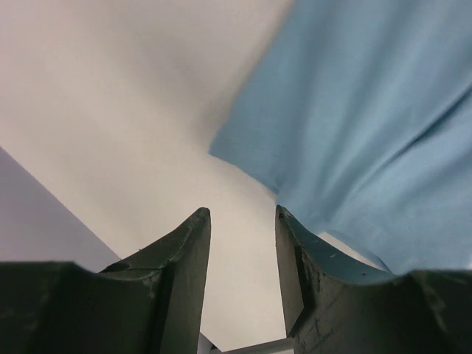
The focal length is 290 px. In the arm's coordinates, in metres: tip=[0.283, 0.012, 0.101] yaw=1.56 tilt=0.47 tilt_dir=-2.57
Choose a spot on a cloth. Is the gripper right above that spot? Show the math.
Cloth: pixel (369, 110)
Where the gripper would land: (273, 150)
Gap right in the image ~ 0.064 m
Gap up in the image ~ 0.036 m
Image right, in the arm's axes = (cos(yaw), sin(yaw)) = (cos(1.56), sin(1.56)) = (0.011, 1.000)
Image up, in the arm's axes = (-sin(yaw), cos(yaw)) = (-1.000, 0.011)
Move = gap right * image right + gap up * image up = 0.064 * (0.011, 1.000) + 0.036 * (-1.000, 0.011) = (-0.035, 0.064) m
Target = tip + move = (0.283, 0.012) + (-0.035, 0.064) = (0.248, 0.076) m
Length of the move = sqrt((-0.035)**2 + 0.064**2) = 0.073 m
Lined up (within 0.02 m)? 0.073 >= 0.02, so no
